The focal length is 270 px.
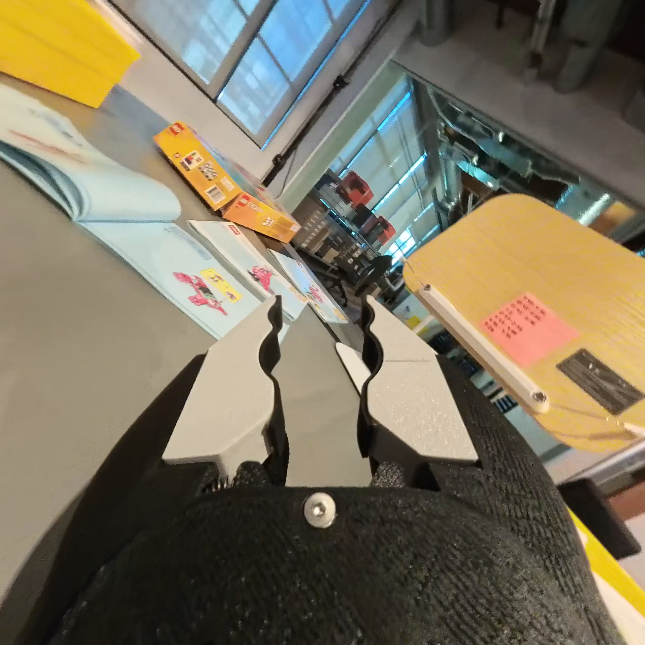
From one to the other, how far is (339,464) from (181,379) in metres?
0.201

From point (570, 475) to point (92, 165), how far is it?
4.445 meters

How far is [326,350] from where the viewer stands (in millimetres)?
406

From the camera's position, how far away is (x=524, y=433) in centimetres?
363.2

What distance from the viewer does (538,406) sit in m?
0.306

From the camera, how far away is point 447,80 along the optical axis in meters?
2.697

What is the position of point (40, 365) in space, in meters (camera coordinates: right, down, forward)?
(-0.139, 0.021, 0.133)

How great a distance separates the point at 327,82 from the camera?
3095 mm

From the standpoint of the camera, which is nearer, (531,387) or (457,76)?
(531,387)

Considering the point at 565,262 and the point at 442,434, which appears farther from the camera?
the point at 565,262

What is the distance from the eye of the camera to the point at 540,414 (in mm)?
314

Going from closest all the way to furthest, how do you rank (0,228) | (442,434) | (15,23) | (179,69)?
(442,434)
(0,228)
(15,23)
(179,69)

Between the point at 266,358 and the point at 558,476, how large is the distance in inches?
171.42

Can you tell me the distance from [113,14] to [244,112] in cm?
304.2

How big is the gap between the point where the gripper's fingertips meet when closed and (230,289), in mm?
204

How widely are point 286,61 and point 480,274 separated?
3.619 m

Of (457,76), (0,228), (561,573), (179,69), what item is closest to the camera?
(561,573)

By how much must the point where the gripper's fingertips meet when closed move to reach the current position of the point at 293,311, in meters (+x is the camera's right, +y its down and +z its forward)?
(-0.044, -0.003, 0.256)

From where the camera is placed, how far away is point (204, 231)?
1.229 feet

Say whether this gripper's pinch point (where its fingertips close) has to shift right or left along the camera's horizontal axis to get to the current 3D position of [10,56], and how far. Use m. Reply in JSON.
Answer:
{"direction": "left", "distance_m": 0.329}

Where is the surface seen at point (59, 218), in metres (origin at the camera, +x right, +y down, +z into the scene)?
(-0.201, -0.079, 0.207)

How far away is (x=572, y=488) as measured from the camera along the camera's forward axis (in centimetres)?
200.9

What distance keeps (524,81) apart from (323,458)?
3.511m

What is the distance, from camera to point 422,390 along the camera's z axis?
0.261 feet

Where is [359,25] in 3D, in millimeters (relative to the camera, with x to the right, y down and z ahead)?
(395, -3134, 2854)

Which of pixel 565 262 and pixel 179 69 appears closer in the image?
pixel 565 262

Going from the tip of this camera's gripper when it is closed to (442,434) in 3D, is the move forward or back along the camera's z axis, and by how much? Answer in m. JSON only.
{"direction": "back", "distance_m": 0.086}
